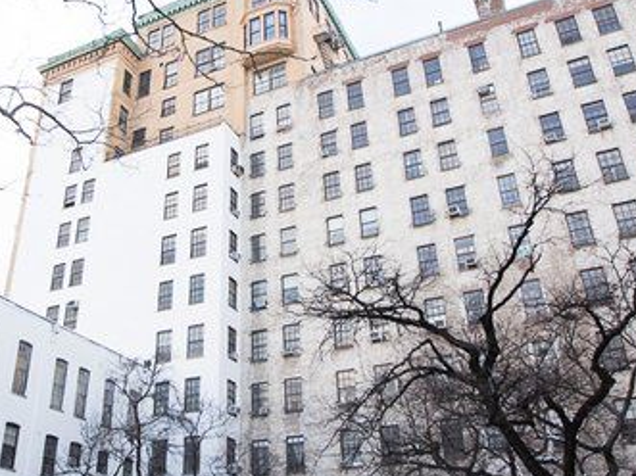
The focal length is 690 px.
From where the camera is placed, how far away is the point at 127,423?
1295 inches

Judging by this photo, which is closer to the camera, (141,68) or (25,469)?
(25,469)

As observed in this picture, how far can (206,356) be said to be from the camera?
39.4 metres

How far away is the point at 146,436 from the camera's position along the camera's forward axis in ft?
116

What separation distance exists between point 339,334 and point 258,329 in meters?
5.76

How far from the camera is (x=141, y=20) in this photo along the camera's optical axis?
871cm

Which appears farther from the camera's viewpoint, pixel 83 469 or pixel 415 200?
pixel 415 200

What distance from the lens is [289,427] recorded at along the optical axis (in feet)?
129

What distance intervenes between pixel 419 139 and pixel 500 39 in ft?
25.5

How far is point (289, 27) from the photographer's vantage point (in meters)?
48.5

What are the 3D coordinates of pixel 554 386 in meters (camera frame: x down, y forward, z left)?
(3.64, 18.24, -5.71)

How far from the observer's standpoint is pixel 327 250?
42337 mm

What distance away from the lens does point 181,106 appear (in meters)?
50.7

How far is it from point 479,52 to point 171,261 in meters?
23.1

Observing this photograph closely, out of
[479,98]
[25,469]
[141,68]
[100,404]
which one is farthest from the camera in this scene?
[141,68]

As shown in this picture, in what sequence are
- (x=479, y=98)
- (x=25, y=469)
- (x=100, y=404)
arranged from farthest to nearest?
(x=479, y=98) → (x=100, y=404) → (x=25, y=469)

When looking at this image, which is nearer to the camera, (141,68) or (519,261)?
(519,261)

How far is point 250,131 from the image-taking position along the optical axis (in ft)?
160

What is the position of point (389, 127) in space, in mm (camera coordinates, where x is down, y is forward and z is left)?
(-7111, 44080, -4217)

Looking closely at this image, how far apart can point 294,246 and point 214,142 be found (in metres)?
9.13

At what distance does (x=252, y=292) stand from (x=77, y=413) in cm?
1343

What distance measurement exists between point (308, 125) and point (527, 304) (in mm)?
19228

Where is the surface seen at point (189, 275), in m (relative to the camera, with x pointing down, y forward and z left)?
(2.25, 41.92, 8.18)
